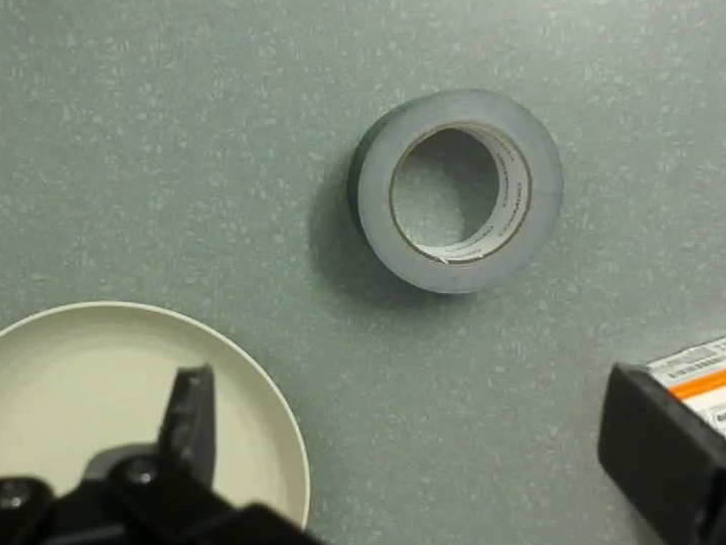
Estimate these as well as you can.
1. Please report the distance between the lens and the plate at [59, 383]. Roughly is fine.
Roughly 471mm.
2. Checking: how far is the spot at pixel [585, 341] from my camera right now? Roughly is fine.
Roughly 527mm.
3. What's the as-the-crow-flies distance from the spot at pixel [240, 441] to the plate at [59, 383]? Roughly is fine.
Roughly 128mm.
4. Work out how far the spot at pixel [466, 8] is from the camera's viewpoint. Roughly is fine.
Roughly 475mm.
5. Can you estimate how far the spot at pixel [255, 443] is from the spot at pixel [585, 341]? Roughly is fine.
Roughly 236mm.
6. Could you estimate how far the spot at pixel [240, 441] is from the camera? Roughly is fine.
Roughly 496mm.
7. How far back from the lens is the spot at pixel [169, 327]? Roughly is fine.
Roughly 464mm.
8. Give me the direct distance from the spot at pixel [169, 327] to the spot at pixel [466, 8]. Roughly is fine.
Roughly 272mm.
